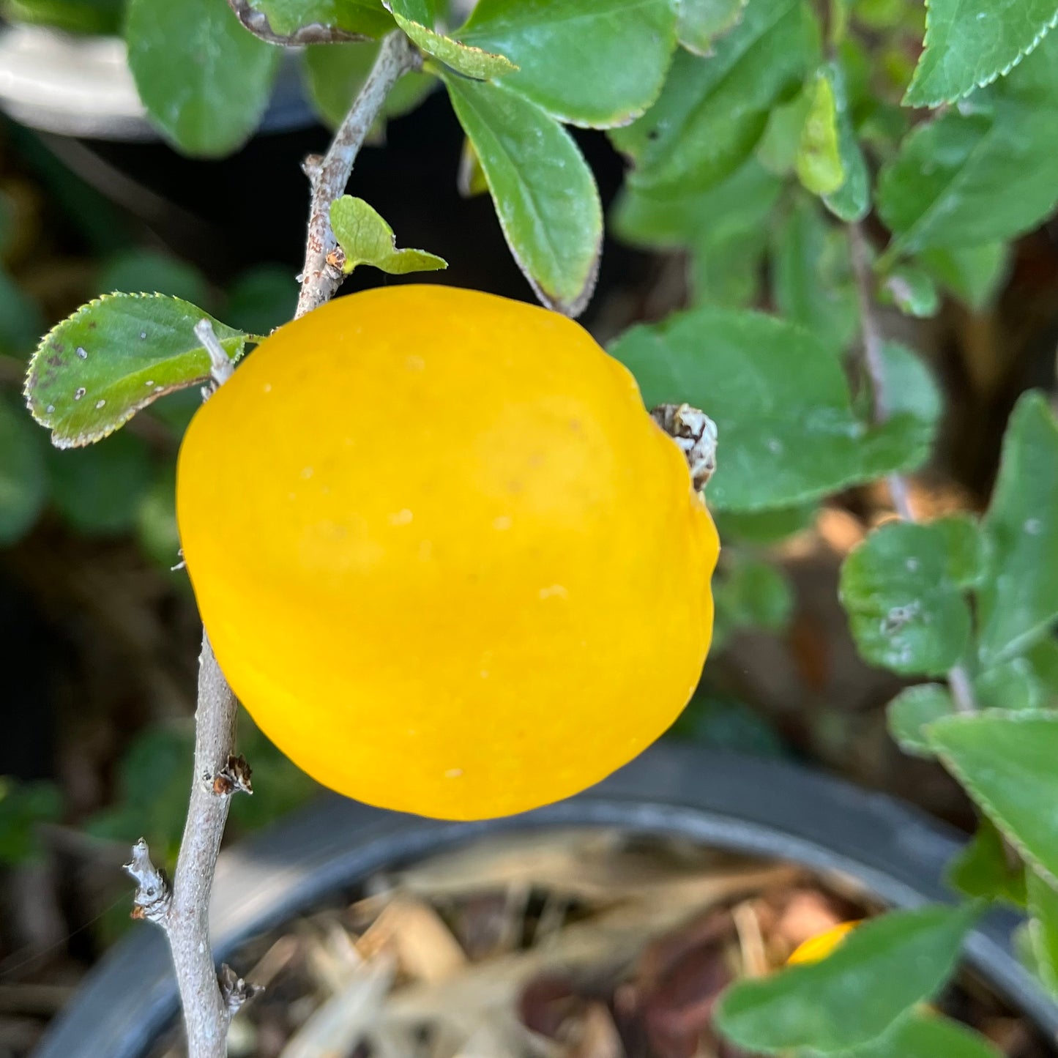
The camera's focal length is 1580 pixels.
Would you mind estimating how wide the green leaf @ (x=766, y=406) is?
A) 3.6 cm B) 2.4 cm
B) 2.4 cm

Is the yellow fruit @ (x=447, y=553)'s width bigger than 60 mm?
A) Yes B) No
B) No

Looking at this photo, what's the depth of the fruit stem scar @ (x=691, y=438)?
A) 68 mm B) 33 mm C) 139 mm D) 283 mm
C) 139 mm

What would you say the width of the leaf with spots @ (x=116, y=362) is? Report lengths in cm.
1.0 cm

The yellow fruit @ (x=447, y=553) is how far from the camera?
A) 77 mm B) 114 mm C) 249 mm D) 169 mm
B) 114 mm

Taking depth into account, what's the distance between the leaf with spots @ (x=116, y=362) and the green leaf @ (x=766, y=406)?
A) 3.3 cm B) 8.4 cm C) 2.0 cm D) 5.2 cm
B) 8.4 cm

